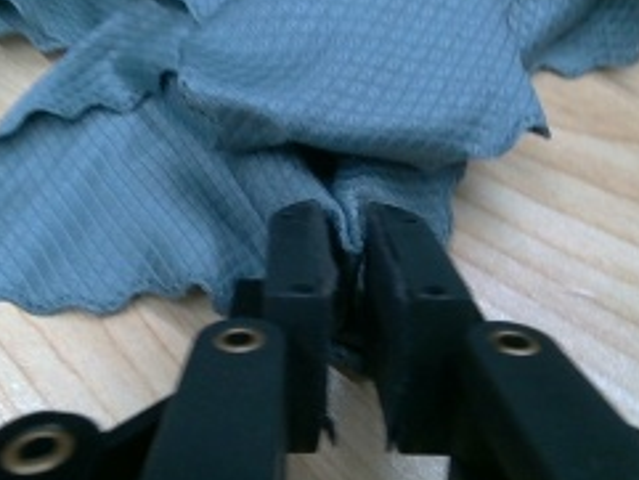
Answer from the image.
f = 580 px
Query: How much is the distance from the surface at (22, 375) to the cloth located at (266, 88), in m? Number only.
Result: 0.068
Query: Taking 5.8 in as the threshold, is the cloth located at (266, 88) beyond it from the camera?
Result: No.
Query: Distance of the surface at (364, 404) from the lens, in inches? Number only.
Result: 4.0
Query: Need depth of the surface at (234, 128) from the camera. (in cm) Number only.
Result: 10.0
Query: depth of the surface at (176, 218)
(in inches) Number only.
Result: 4.1
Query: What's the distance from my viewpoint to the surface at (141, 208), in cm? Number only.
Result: 10.6
